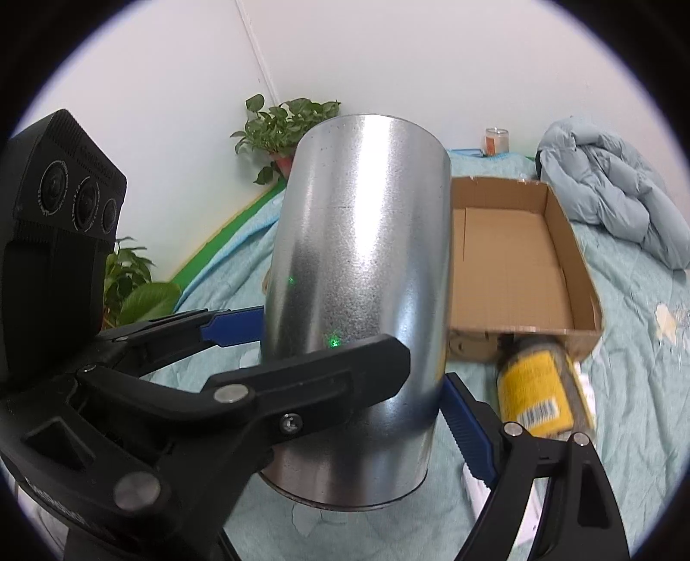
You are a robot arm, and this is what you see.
<question>Along the viewing direction, how far away is the point at (468, 266) in cm? Use a full sentence.</question>
<answer>The point at (468, 266) sits 38.0 cm from the camera.</answer>
<question>Along the viewing direction, how far away is the point at (233, 145) in cm? Use a full sentence.</question>
<answer>The point at (233, 145) sits 82.0 cm from the camera.</answer>
<question>Along the viewing direction, how far away is the point at (456, 352) in cm? Use a full sentence.</question>
<answer>The point at (456, 352) sits 26.9 cm from the camera.</answer>
